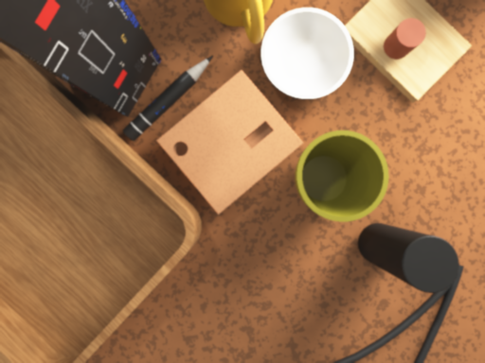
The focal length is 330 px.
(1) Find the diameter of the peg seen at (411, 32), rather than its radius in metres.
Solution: 0.024
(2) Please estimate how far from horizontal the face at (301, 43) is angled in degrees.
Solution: 3
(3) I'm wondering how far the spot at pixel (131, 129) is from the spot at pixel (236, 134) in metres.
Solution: 0.093
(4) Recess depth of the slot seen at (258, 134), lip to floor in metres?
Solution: 0.009
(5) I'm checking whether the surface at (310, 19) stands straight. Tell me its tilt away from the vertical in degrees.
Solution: 29
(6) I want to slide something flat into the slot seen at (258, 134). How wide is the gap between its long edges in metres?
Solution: 0.011
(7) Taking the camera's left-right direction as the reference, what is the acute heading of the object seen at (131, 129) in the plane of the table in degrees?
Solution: 44
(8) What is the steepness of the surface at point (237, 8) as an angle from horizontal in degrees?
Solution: 89
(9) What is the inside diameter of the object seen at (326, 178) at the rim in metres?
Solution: 0.059
